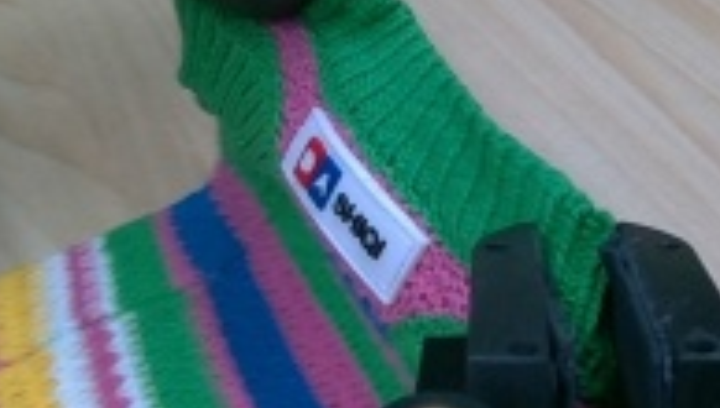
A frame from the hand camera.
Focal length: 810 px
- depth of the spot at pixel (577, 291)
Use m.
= 0.104
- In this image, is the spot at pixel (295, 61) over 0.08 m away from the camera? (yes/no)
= Yes
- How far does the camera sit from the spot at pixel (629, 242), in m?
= 0.101
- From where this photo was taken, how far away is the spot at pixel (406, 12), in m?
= 0.166
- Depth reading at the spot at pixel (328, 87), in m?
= 0.164
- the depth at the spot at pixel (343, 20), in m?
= 0.168
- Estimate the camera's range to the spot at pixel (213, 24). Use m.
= 0.183
